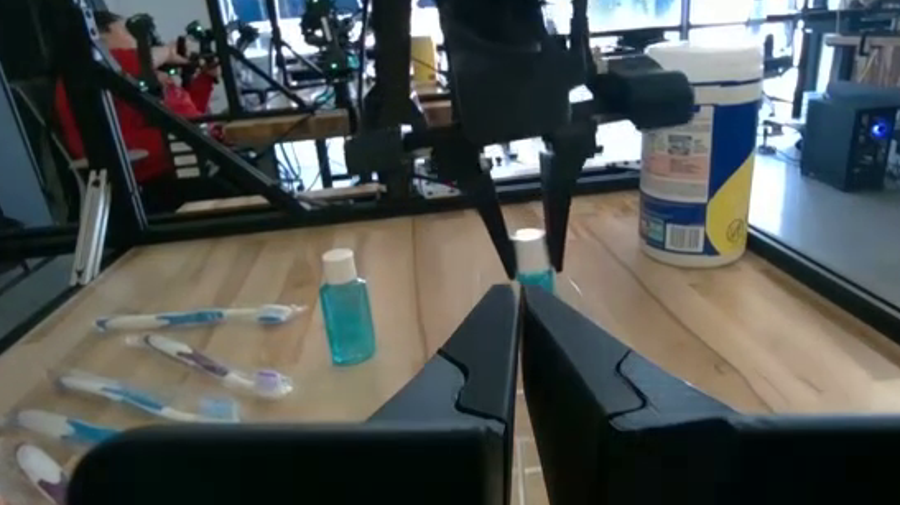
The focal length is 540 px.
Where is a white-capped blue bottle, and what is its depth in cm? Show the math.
Pixel: (343, 290)
Edge pixels: (323, 310), (368, 301)
Size in the image = √((368 − 323)² + (310 − 301)²) = 46 px
True size ≈ 3.4 cm
Distance from the camera = focal length × true size / size in the image = 540 × 3.4 / 46 = 39.9 cm
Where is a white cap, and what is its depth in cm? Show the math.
Pixel: (530, 239)
Edge pixels: (528, 229), (534, 272)
Size in the image = √((534 − 528)² + (272 − 229)²) = 43 px
True size ≈ 2.4 cm
Distance from the camera = focal length × true size / size in the image = 540 × 2.4 / 43 = 30.1 cm
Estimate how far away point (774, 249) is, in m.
0.522
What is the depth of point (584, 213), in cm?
68.7
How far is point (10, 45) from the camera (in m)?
2.744
